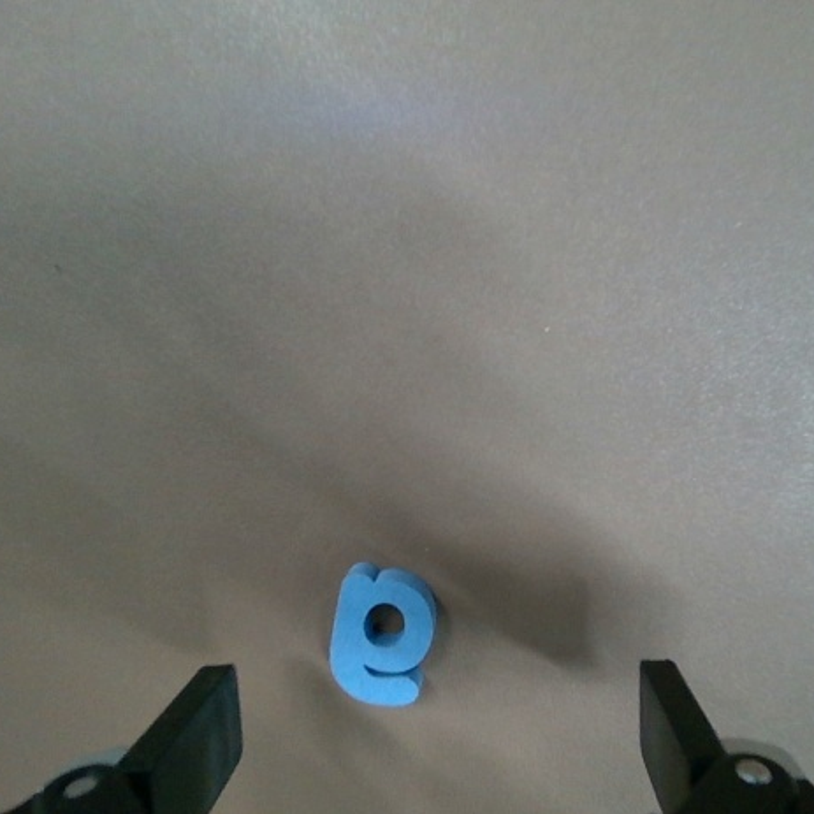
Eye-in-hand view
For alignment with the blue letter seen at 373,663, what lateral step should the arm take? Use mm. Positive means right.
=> -16
